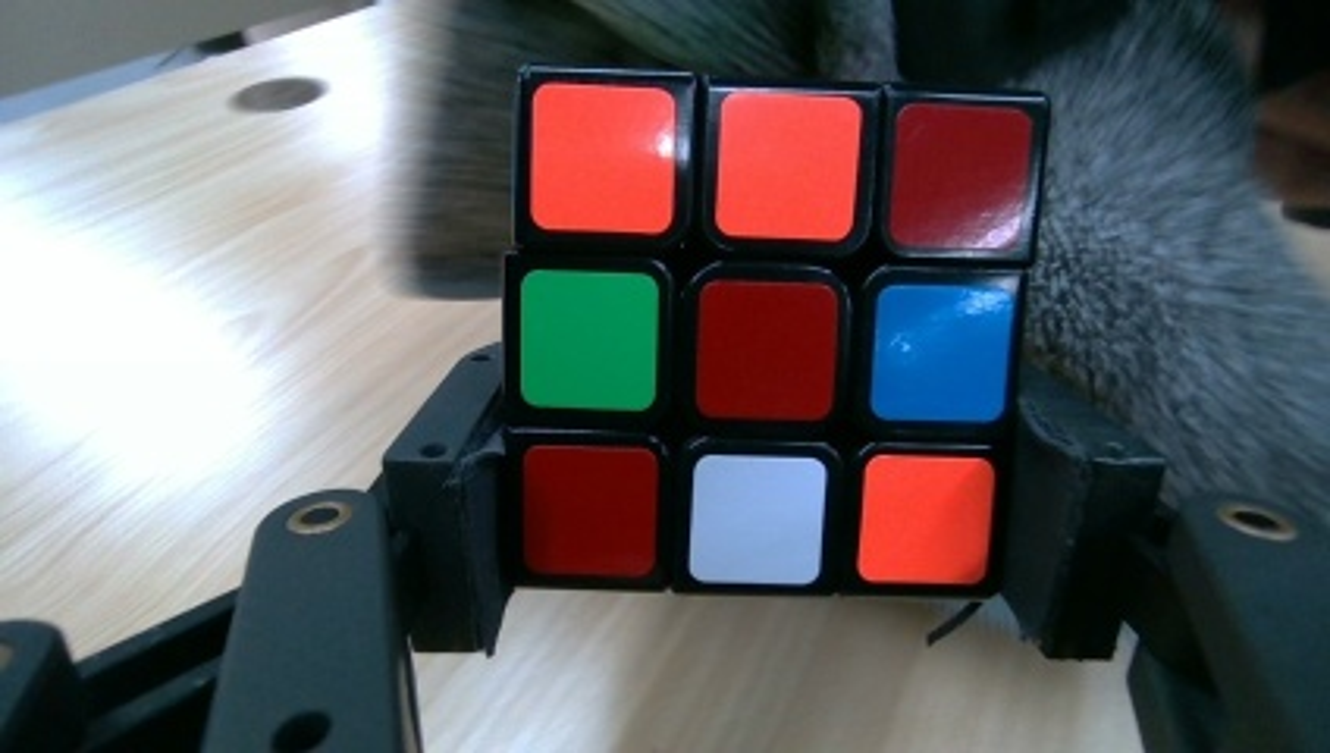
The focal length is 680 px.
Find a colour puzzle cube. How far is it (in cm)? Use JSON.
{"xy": [770, 261], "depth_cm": 7.9}
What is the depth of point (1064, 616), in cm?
7.5
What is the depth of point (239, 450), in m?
0.193
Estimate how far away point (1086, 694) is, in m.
0.146
